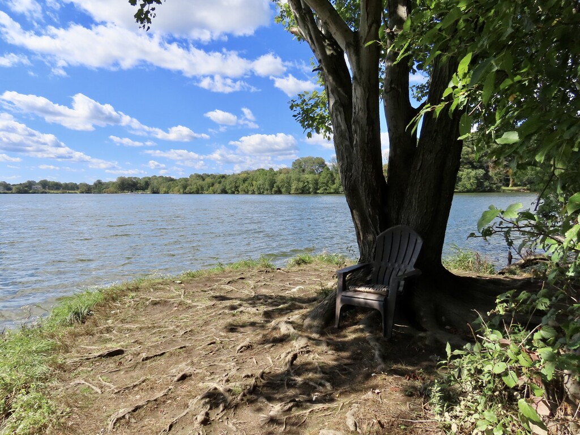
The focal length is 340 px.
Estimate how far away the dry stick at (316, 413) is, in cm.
255.1
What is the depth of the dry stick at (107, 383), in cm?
325.6
